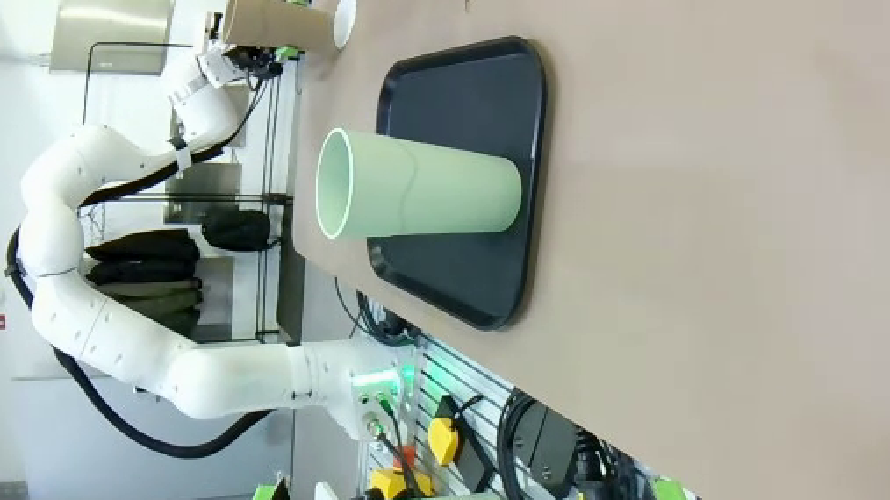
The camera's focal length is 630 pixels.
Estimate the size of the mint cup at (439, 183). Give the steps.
True size ≈ 17.3 cm
Endpoints: (316, 183), (520, 183)
Apparent size = 520 - 316 = 204 px
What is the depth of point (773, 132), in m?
0.321
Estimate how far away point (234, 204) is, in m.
4.256
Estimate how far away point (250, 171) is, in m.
4.224
